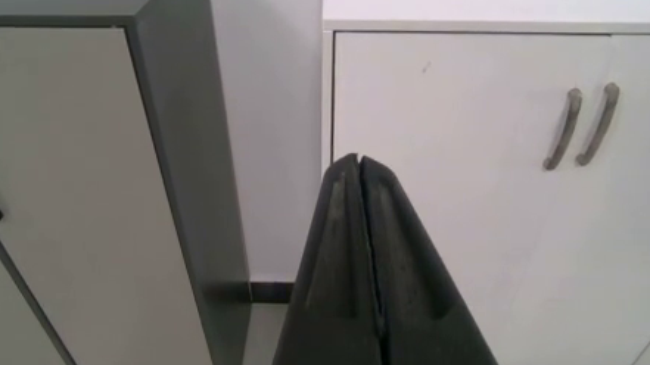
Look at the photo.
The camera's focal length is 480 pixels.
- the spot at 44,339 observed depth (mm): 704
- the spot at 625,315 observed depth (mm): 627
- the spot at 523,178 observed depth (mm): 484
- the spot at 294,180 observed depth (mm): 820
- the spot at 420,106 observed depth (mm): 432
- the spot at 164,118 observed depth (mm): 467
